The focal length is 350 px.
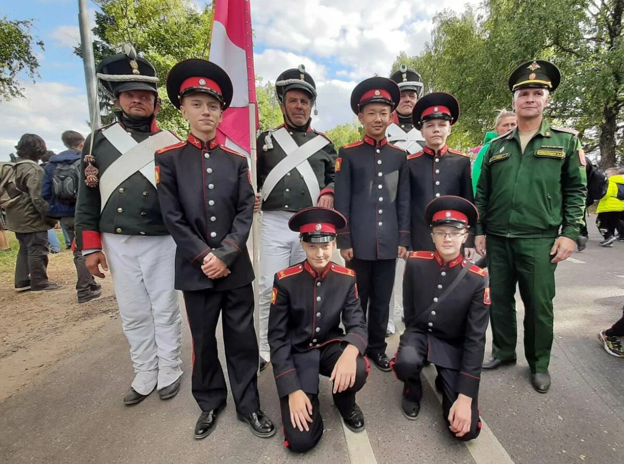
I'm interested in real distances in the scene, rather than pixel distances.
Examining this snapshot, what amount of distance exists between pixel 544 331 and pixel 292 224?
7.06 feet

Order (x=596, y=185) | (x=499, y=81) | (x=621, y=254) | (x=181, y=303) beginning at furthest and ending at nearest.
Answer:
(x=499, y=81) → (x=621, y=254) → (x=181, y=303) → (x=596, y=185)

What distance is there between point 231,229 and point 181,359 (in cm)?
174

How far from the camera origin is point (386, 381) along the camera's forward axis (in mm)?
2844

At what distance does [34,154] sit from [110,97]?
3.95 meters

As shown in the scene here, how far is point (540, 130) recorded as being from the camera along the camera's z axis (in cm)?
268

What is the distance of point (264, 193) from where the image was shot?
312 cm

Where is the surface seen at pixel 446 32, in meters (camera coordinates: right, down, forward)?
(7.32, -10.81, 18.78)

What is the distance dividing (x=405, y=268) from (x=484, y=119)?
1653 centimetres

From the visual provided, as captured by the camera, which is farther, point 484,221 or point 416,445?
point 484,221

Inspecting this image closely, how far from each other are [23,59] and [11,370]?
12.0 meters

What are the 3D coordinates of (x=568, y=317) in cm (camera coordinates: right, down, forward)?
(291, 96, 393)

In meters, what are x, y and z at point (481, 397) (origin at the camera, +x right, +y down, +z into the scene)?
(1.27, 1.24, 2.60)

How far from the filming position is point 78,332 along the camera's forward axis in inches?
160

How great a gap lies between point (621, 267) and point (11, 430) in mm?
8232

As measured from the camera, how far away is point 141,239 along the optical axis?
2.57 metres

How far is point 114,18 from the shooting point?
14.3m

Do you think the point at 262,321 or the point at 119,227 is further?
the point at 262,321

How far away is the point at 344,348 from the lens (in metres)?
2.33

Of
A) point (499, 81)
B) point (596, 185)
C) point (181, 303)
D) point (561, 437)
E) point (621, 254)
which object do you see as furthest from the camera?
point (499, 81)

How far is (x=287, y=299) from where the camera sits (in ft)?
7.81

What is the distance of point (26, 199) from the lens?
5.37 m

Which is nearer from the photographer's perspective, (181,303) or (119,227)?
(119,227)
